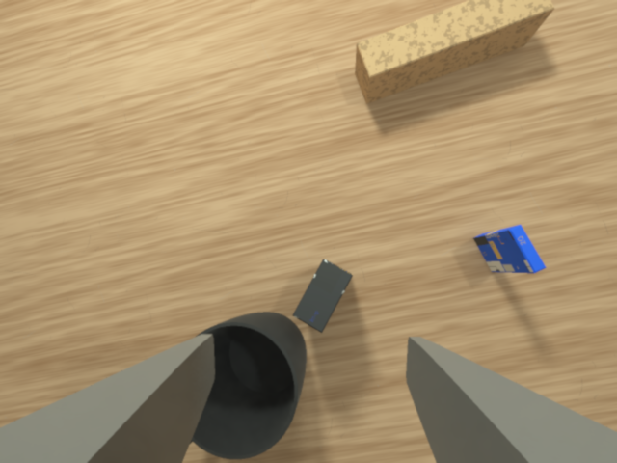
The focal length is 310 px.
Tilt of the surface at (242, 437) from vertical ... 1 deg
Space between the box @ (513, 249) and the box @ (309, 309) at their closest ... 3.9 in
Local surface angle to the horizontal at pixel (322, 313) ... 0 deg
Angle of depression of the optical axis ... 81 deg
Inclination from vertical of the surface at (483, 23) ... 90 deg
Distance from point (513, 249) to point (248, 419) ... 8.0 in
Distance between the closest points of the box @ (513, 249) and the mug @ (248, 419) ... 5.9 in
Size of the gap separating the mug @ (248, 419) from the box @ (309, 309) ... 0.5 in
